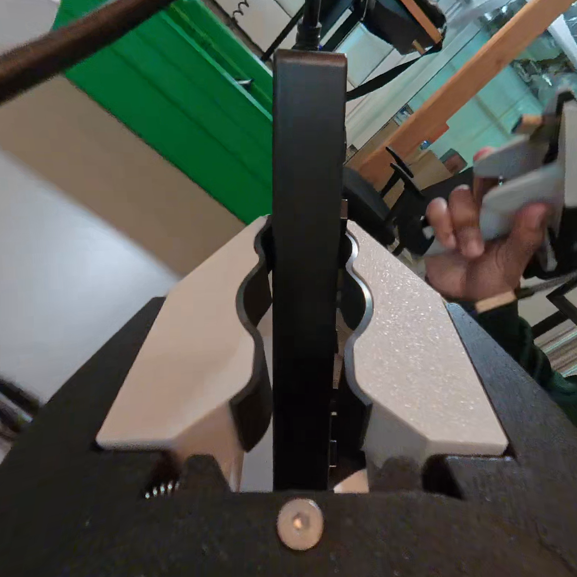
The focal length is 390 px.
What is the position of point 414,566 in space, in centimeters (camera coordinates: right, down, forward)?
(1.5, 3.3, 4.9)

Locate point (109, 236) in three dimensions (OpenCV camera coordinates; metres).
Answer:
(-0.116, -0.036, 0.258)

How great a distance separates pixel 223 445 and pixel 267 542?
0.074ft

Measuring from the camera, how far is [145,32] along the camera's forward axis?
30.3cm

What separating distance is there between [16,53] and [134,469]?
63 mm

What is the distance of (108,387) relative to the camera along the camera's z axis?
7.6 cm

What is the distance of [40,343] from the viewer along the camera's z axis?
18.6 cm

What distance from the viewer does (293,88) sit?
0.332ft

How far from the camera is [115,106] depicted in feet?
1.137

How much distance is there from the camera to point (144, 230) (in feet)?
0.938

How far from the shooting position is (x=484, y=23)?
4513mm

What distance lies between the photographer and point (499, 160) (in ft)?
0.832

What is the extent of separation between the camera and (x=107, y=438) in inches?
2.67

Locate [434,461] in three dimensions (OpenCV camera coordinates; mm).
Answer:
(24, 27, 64)
